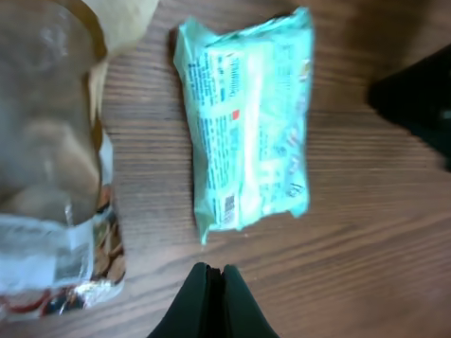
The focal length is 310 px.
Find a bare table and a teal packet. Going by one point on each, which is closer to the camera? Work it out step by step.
Bare table: pixel (366, 274), depth ≈ 27.4 cm
Teal packet: pixel (252, 117), depth ≈ 16.1 cm
Depths: 16.1 < 27.4
Closer: teal packet
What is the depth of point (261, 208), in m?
0.19
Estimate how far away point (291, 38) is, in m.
0.15
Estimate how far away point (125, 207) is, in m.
0.18
